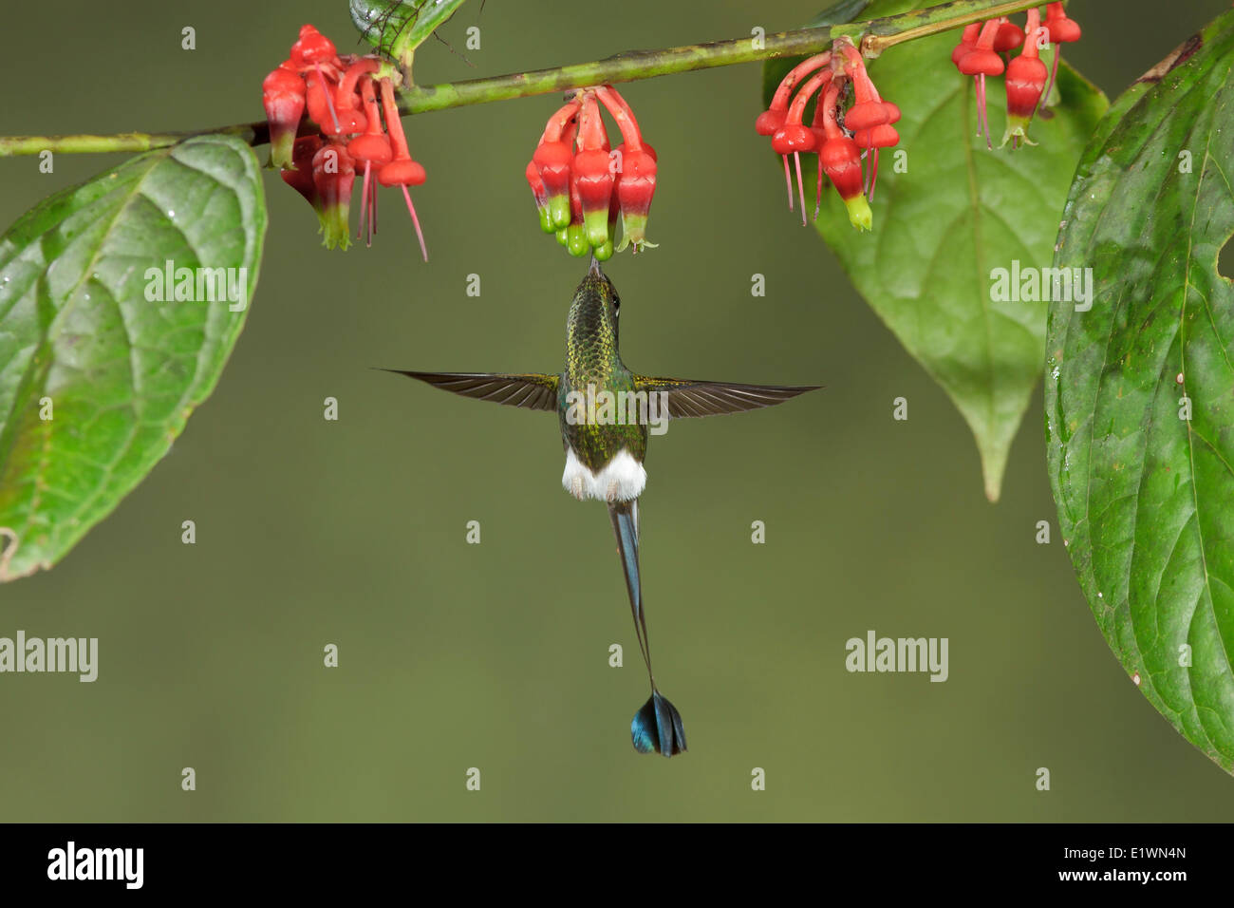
[request] Work out how far the red tubular flower at pixel (x=400, y=160) is from the camera's viewpoint. Give it in millimetres.
[reply] I'd say 424mm.
[request] Along the viewing direction, how far away is the hovering hummingbird at pixel (x=612, y=443), in millimetres?
[reply] Close to 477mm.
[request] From the camera, how far is the red flower cluster at pixel (x=338, y=134), in millimetres?
[reply] Looks like 422mm.
[request] Distance from camera to the spot at (x=1034, y=244) minus distance to the spot at (x=1084, y=410): what is it, in millimetres?
[reply] Around 94mm, I think.
[request] Checking: how far is the spot at (x=1180, y=161) from my camera right now, in millimetres?
[reply] Estimated at 410mm.
[request] At what distance from the camera does the spot at (x=1187, y=409) appear, in millimetres?
[reply] Somewhere near 398mm.
[request] Between the hovering hummingbird at pixel (x=612, y=443) and the red flower cluster at pixel (x=338, y=134), how far is it, in millimetres?
[reply] It's about 109mm.
